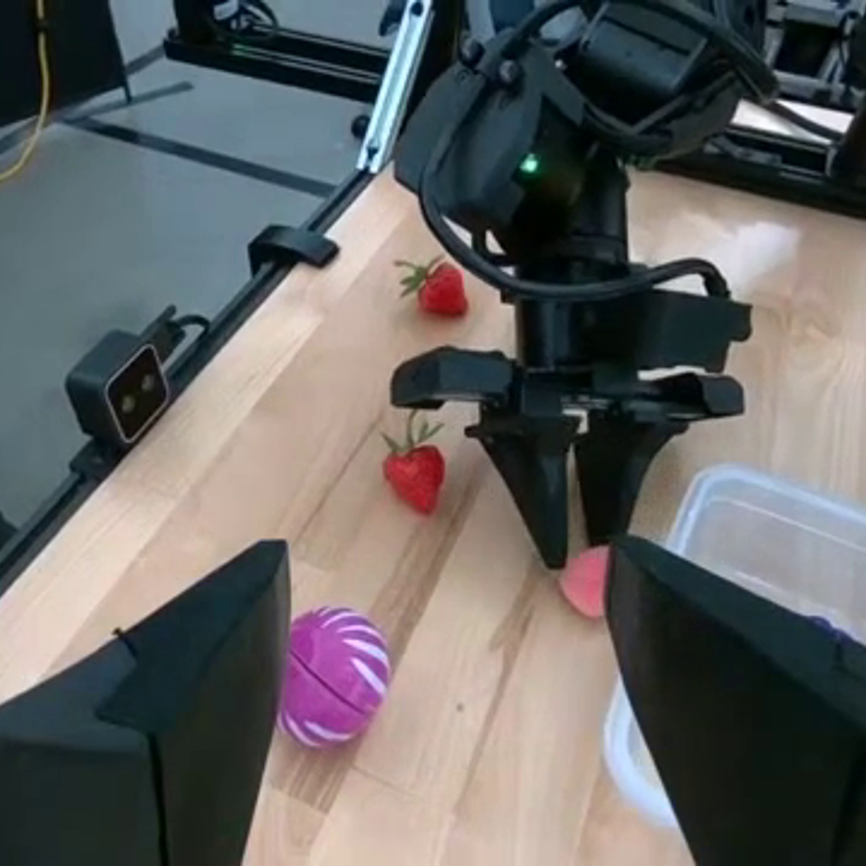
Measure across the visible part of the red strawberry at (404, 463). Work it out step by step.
Real span ~ 3.1 cm
Opposite edges: (383, 465), (443, 461)
Span in pixels = sqrt((443 - 383)**2 + (465 - 461)**2) = 60 px
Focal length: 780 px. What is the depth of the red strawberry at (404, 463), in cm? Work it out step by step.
Distance from the camera = focal length * real span / span in pixels = 780 * 3.1 / 60 = 40.3 cm
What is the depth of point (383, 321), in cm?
50.8
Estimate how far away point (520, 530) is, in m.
0.40
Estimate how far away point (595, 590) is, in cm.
36.9
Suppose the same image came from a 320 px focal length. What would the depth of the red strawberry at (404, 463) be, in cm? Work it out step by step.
Distance from the camera = focal length * real span / span in pixels = 320 * 3.1 / 60 = 16.5 cm
